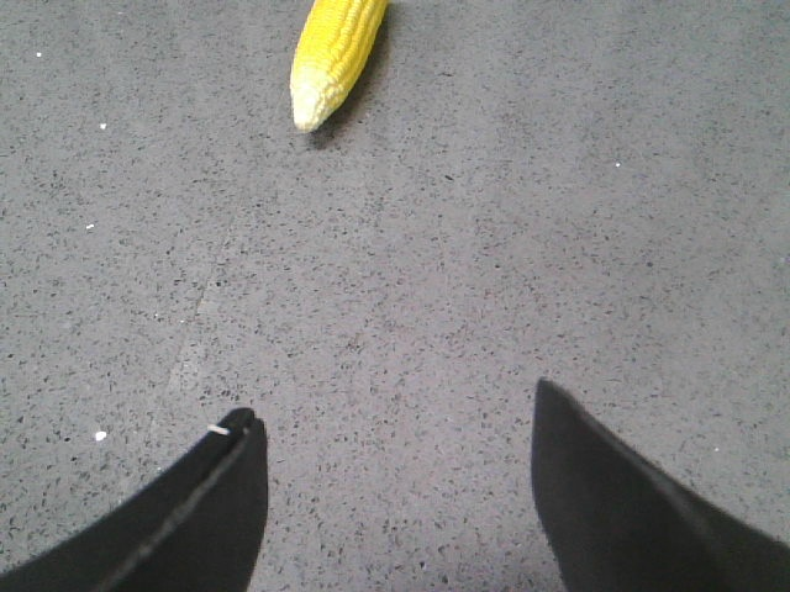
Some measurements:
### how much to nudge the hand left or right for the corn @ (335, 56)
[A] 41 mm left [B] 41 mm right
A

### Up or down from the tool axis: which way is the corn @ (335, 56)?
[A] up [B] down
A

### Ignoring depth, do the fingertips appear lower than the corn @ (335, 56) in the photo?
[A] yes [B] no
A

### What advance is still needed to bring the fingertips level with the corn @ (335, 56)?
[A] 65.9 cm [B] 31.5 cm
B

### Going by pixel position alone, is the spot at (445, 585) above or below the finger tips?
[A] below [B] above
A

